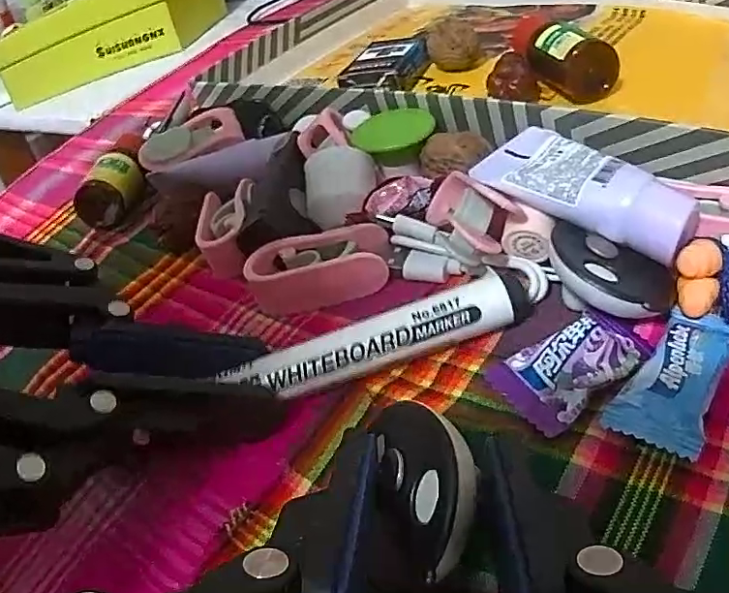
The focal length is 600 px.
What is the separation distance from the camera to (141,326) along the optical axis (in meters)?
0.17

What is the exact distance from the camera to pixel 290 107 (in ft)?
0.94

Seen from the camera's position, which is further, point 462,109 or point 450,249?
point 462,109

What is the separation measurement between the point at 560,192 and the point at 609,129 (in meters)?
0.04

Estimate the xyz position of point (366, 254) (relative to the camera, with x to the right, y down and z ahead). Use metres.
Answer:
(0.001, -0.014, 0.192)

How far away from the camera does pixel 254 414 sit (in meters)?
0.16

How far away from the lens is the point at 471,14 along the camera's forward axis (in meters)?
0.40

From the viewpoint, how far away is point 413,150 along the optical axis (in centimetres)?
21.7

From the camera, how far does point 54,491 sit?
0.380ft

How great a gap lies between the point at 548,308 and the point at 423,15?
13.12 inches

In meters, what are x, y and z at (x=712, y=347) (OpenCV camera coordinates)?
(0.089, 0.013, 0.135)

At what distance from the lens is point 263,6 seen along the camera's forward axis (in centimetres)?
61.6

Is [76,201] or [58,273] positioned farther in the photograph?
[76,201]

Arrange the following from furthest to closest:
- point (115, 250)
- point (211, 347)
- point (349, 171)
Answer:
point (115, 250), point (349, 171), point (211, 347)

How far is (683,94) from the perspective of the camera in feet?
0.81

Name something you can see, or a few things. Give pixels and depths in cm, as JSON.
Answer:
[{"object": "striped tray", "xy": [671, 147], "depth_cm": 17.4}, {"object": "brown bottle", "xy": [574, 56], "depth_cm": 23.7}, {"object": "round black remote", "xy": [422, 491], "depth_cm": 10.8}, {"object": "marker", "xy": [375, 342], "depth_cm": 16.8}, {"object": "purple candy", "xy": [563, 365], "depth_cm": 14.6}, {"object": "white tube", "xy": [582, 190], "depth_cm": 16.3}]

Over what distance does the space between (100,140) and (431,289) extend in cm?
34.1
